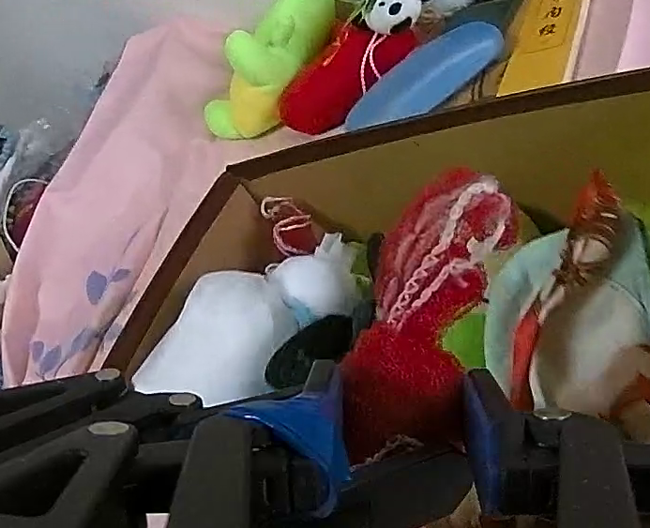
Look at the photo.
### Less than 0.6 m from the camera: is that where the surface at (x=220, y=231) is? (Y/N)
Y

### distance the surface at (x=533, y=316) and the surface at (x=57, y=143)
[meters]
approx 0.844 m

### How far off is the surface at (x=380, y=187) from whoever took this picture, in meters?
The surface at (x=380, y=187) sits about 0.403 m away.

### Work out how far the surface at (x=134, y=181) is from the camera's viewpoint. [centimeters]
Estimated at 77.9 cm.

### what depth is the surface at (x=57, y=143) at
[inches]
It's roughly 37.4 in from the lens.

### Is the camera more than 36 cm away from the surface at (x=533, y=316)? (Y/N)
N

